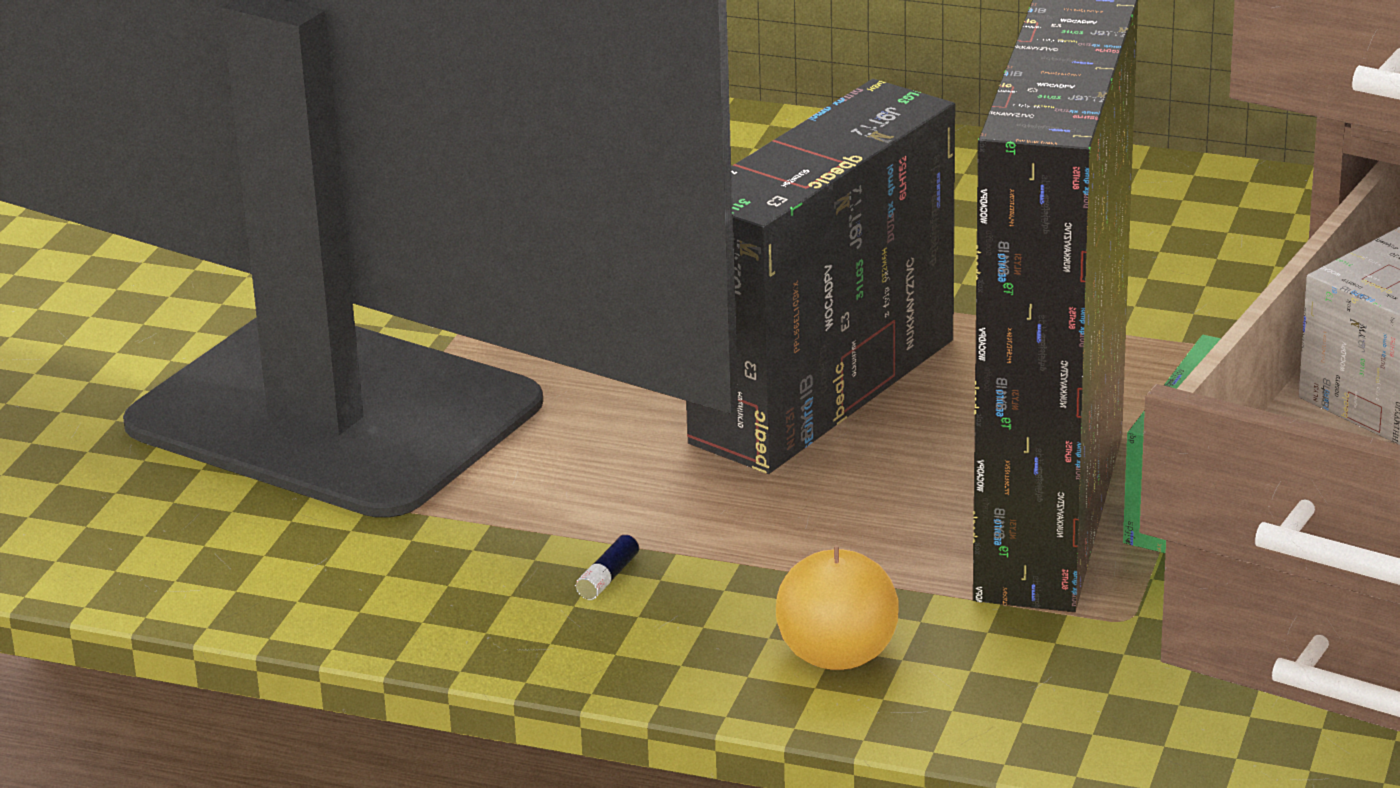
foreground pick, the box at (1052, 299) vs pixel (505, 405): The box at (1052, 299)
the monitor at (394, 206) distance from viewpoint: 2.00 m
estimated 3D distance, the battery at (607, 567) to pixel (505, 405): 0.20 m
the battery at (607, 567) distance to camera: 1.93 m
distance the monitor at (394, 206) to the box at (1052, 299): 0.41 m
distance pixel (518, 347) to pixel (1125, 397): 0.38 m
